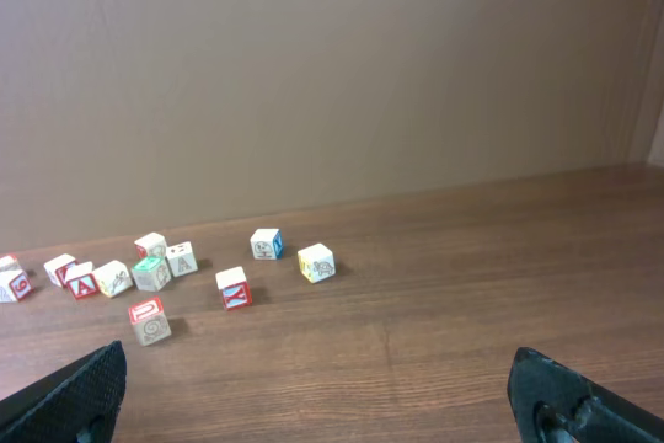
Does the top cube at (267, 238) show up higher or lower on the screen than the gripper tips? Higher
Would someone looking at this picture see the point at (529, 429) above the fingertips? No
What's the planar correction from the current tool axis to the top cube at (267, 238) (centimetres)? Left: 6.5 cm, down: 15.9 cm
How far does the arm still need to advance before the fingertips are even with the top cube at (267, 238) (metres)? 0.379 m
